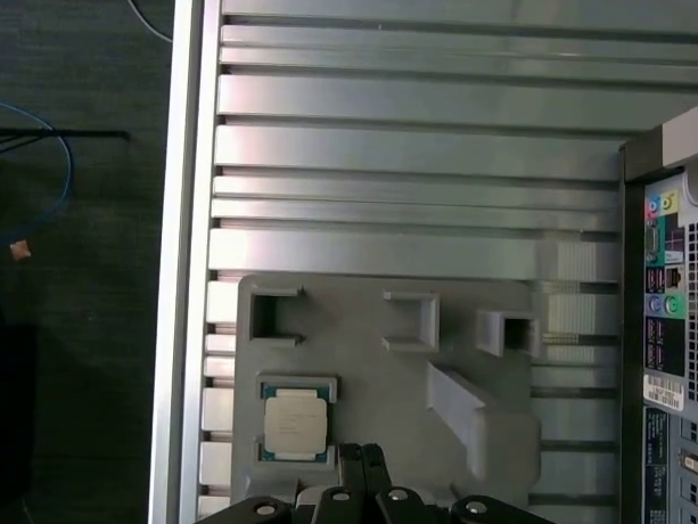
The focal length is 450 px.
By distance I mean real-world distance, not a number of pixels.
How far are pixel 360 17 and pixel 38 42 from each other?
1277mm

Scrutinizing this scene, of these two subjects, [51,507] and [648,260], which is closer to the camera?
[648,260]

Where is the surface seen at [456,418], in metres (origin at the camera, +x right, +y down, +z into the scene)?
(0.062, 0.091, 0.260)

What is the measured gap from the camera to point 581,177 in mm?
346

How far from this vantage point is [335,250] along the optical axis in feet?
1.11

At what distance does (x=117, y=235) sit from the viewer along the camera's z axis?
1180 millimetres

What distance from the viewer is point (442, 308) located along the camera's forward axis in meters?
0.33

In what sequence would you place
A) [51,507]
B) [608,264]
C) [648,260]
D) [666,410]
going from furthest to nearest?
1. [51,507]
2. [608,264]
3. [648,260]
4. [666,410]

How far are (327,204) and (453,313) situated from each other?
125 millimetres

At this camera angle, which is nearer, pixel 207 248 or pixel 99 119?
pixel 207 248

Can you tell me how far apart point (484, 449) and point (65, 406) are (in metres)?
1.28

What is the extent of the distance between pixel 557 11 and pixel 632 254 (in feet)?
0.65

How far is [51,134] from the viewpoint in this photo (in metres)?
1.07

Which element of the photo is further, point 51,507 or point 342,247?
point 51,507

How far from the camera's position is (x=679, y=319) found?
29.1 cm

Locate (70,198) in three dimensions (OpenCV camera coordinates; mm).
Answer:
(-744, -168, 1184)

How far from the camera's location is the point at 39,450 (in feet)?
3.73

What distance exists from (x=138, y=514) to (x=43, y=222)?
0.80 metres

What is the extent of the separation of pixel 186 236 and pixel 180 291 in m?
0.04

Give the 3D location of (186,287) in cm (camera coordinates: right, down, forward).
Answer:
(-12.4, 2.0, 34.1)

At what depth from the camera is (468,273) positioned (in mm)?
340

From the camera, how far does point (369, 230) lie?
13.52 inches

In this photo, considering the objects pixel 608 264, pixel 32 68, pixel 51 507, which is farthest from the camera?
pixel 32 68
